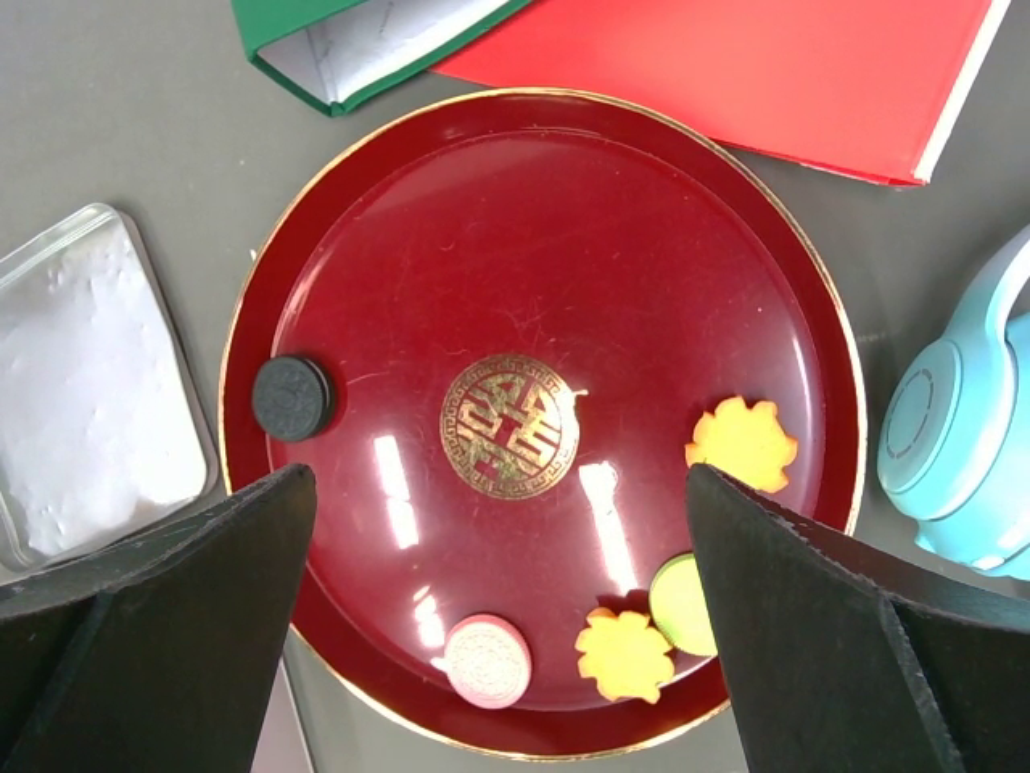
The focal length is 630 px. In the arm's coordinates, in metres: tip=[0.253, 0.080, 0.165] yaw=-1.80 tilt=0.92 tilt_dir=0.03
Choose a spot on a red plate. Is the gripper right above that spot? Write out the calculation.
Red plate: at (564, 232)
Spot straight below the gripper: (604, 438)
Gap right in the image ≈ -0.019 m
Gap up in the image ≈ 0.095 m
Image right, in the arm's axes = (cos(yaw), sin(yaw)) = (cos(-1.80), sin(-1.80)) = (-0.227, -0.974)
Image up, in the arm's axes = (-sin(yaw), cos(yaw)) = (0.974, -0.227)
Move = gap right * image right + gap up * image up = -0.019 * (-0.227, -0.974) + 0.095 * (0.974, -0.227) = (0.097, -0.003) m
Target = tip + move = (0.253, 0.080) + (0.097, -0.003) = (0.350, 0.077) m
Length of the move = sqrt(0.097^2 + (-0.003)^2) = 0.097 m
Lined up (within 0.02 m)? 0.097 >= 0.02, so no
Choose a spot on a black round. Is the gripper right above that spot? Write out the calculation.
Black round: at (292, 398)
Spot straight below the gripper: (604, 438)
Gap right in the image ≈ -0.159 m
Gap up in the image ≈ 0.017 m
Image right, in the arm's axes = (cos(yaw), sin(yaw)) = (cos(-1.80), sin(-1.80)) = (-0.227, -0.974)
Image up, in the arm's axes = (-sin(yaw), cos(yaw)) = (0.974, -0.227)
Move = gap right * image right + gap up * image up = -0.159 * (-0.227, -0.974) + 0.017 * (0.974, -0.227) = (0.053, 0.151) m
Target = tip + move = (0.253, 0.080) + (0.053, 0.151) = (0.306, 0.231) m
Length of the move = sqrt(0.053^2 + 0.151^2) = 0.160 m
Lined up (within 0.02 m)? 0.160 >= 0.02, so no
